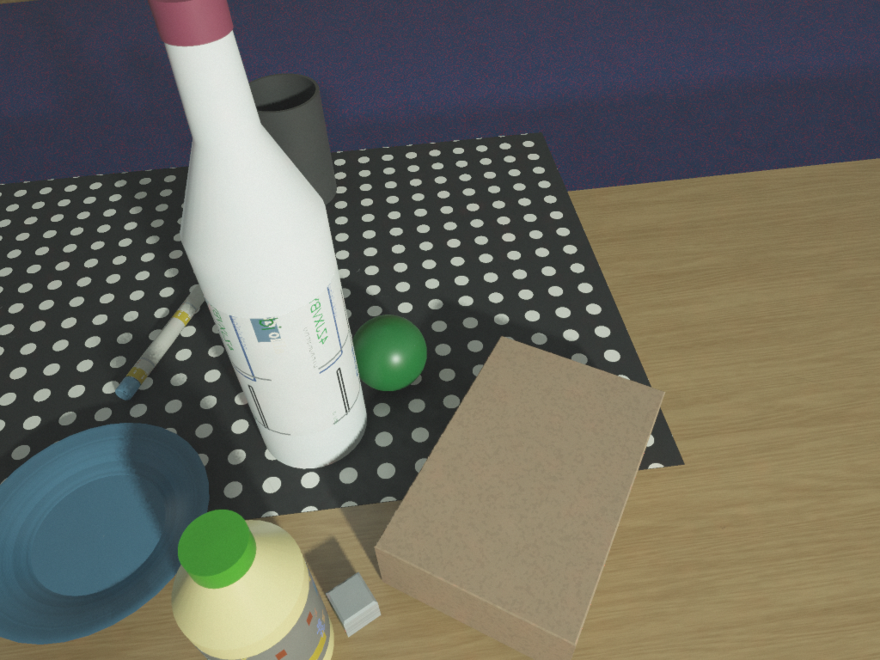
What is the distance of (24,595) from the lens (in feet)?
1.29

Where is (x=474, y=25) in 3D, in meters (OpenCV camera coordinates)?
(0.131, -1.148, 2.485)

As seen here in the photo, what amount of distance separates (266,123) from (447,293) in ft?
0.73

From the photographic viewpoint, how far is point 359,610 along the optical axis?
370 millimetres

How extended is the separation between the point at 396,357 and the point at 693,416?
21.9cm

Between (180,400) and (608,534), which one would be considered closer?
(608,534)

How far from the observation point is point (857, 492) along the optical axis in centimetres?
43.1

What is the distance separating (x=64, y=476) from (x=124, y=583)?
0.10m

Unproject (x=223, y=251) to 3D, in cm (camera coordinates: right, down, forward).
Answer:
(-10.5, -3.8, 31.9)

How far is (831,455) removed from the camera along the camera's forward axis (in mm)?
451

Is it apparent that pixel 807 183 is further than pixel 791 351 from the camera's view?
Yes

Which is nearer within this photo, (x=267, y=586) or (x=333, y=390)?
(x=267, y=586)

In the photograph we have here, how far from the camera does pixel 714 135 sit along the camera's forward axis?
6.249ft

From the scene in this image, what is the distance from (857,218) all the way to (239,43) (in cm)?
235.8

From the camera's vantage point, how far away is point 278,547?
1.010 feet

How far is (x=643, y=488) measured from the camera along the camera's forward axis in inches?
17.28

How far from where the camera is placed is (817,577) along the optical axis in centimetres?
39.5
